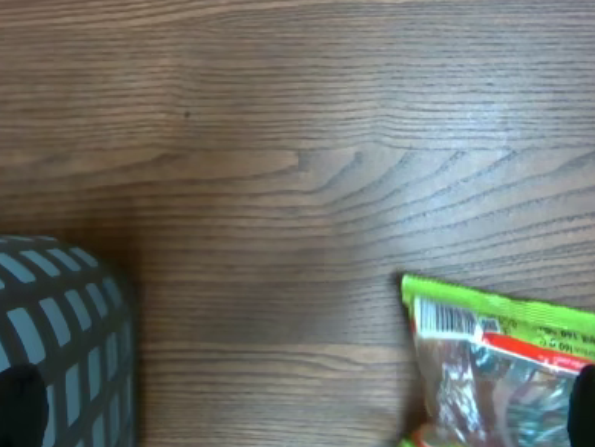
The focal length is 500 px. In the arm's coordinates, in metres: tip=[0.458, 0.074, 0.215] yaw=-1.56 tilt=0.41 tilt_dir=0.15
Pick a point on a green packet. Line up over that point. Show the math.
Green packet: pixel (517, 336)
Spot straight below the gripper: (319, 254)
Gap right in the image ≈ 0.120 m
Gap up in the image ≈ -0.044 m
Image right, in the arm's axes = (cos(yaw), sin(yaw)) = (cos(-1.56), sin(-1.56)) = (0.011, -1.000)
Image up, in the arm's axes = (-sin(yaw), cos(yaw)) = (1.000, 0.011)
Move = gap right × image right + gap up × image up = 0.120 × (0.011, -1.000) + (-0.044) × (1.000, 0.011) = (-0.043, -0.120) m
New position = tip + move = (0.458, 0.074) + (-0.043, -0.120) = (0.415, -0.046) m
Length of the move = √((-0.043)² + (-0.120)²) = 0.127 m
Already lined up (within 0.02 m)? 0.127 ≥ 0.02, so no
